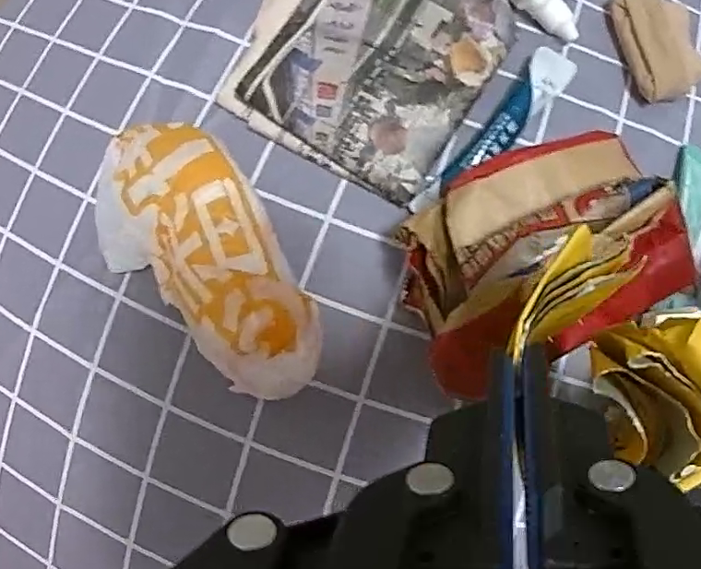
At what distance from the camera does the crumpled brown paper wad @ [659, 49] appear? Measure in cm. Somewhere near 24.1 centimeters.
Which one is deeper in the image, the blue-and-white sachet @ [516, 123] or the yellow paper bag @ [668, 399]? The blue-and-white sachet, by depth.
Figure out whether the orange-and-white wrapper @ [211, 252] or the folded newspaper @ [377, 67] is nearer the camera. Going with the orange-and-white wrapper.
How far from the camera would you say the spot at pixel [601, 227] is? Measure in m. Looks like 0.199 meters.
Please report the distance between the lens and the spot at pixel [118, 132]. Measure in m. The depth is 0.255 meters.
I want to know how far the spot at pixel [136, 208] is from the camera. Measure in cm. It's 21.7 centimeters away.
